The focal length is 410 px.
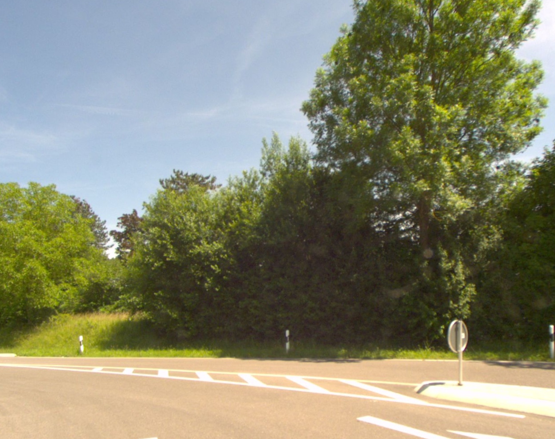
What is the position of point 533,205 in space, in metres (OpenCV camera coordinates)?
(9.97, -0.50, 16.04)

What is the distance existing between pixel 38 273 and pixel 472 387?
95.0 ft

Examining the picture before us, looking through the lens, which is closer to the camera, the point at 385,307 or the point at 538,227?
the point at 538,227

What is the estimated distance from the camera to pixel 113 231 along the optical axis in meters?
51.4

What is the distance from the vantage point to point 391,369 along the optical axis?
11.1m

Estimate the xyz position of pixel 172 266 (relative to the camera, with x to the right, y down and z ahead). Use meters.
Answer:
(-5.57, 2.52, 21.73)

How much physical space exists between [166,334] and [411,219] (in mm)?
14999

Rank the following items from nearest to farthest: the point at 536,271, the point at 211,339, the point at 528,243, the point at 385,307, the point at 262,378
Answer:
the point at 262,378, the point at 536,271, the point at 528,243, the point at 385,307, the point at 211,339

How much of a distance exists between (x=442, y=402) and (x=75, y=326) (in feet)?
90.4

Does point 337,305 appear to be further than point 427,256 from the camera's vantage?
Yes

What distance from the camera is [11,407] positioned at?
756 cm

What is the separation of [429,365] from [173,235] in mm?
16530

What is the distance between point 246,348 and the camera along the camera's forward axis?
1915 cm

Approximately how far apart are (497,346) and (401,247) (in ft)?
17.5

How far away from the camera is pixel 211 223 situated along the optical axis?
25480 millimetres

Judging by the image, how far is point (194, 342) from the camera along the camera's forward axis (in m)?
20.9

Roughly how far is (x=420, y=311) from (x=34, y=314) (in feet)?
98.2

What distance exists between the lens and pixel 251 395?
7.99 m

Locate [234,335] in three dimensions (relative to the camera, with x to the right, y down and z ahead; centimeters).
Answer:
(-221, 596, 2029)

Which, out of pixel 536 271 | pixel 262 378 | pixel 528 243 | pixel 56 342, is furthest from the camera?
pixel 56 342

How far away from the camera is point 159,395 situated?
8223mm

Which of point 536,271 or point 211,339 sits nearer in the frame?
point 536,271

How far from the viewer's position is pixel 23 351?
73.6 ft
